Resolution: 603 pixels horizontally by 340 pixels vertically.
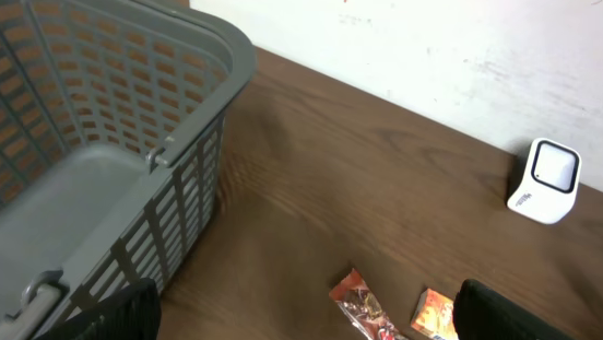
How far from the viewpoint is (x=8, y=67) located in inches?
15.08

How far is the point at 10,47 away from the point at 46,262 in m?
0.248

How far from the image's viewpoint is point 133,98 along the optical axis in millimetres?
439

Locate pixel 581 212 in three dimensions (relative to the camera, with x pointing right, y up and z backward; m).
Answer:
(0.510, -0.078, -0.632)

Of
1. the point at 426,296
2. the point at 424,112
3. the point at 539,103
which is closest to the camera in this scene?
the point at 426,296

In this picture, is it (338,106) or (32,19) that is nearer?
(32,19)

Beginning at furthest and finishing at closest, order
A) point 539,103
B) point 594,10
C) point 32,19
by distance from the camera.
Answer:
point 539,103 > point 594,10 > point 32,19

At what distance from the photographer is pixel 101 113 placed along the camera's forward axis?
48.5cm

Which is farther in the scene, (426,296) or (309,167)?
(309,167)

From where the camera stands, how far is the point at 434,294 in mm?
467

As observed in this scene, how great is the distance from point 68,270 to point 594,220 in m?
0.787

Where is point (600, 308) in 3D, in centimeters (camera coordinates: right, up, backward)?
(44.8, -20.8, -51.9)

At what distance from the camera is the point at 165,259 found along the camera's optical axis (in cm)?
36.5

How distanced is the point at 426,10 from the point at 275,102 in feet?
1.022

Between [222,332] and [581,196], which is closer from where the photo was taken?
[222,332]

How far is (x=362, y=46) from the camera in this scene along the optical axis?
27.37 inches

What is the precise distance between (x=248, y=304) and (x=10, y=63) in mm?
385

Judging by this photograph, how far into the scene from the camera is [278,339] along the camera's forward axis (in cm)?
43.3

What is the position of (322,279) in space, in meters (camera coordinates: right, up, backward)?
(0.030, -0.151, -0.488)

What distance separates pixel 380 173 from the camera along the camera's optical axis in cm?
62.0

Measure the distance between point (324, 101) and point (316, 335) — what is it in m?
0.442

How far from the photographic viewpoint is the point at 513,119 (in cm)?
65.9
